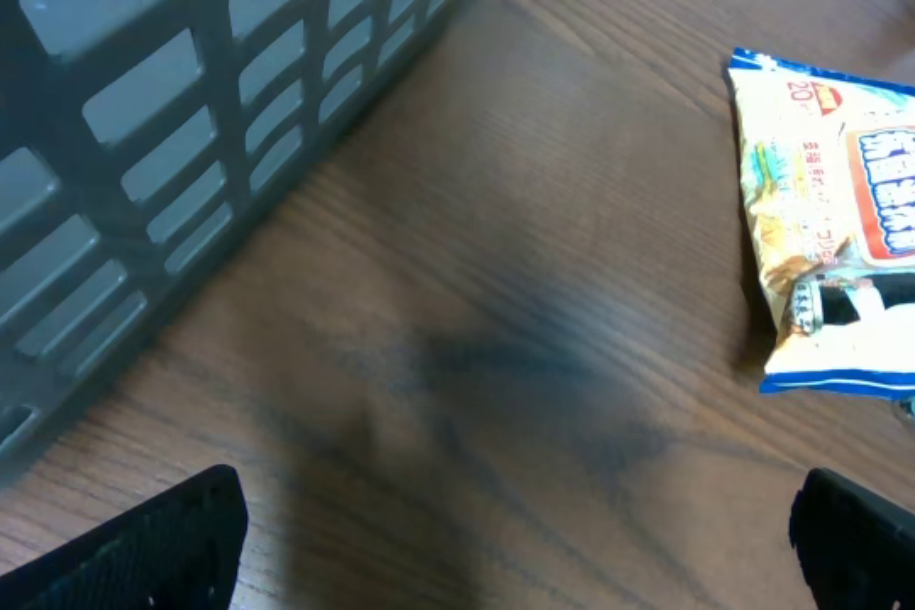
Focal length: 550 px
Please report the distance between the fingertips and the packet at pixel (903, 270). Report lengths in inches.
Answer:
8.6
